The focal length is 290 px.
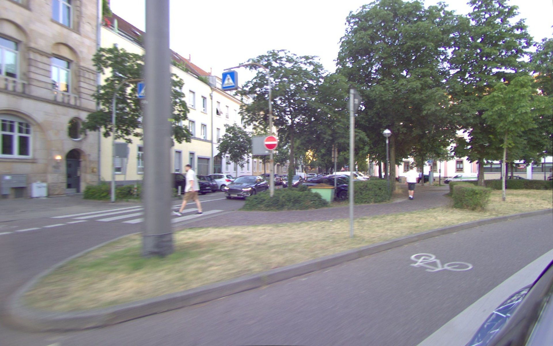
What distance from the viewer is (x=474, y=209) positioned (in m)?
10.0

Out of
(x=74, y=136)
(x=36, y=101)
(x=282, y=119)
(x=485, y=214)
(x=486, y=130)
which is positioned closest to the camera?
(x=485, y=214)

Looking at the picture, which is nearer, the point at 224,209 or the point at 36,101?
the point at 224,209

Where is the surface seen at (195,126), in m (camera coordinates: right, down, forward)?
(-8.70, -4.65, 32.15)

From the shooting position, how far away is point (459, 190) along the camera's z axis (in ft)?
35.8

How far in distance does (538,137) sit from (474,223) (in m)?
20.4

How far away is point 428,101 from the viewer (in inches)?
606

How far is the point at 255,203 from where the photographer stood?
40.9 ft

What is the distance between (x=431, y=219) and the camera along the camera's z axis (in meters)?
8.16

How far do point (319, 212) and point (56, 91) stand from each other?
1769 centimetres

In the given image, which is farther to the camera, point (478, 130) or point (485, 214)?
point (478, 130)

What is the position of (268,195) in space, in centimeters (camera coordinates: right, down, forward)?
(-22, 112, 1289)

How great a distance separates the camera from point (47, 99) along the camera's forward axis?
17.0m

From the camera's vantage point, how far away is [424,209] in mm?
10355

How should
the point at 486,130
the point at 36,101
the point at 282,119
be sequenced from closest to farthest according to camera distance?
the point at 282,119 < the point at 36,101 < the point at 486,130

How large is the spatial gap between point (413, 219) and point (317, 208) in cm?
427

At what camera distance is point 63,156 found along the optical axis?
17.9m

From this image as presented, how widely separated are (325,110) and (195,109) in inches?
896

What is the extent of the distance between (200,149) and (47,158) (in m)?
16.8

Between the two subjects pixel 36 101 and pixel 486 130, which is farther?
pixel 486 130

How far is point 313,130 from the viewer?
13.8m

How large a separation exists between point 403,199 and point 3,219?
54.3 ft

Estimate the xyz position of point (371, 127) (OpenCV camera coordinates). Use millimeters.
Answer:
(6729, -2808, 19536)
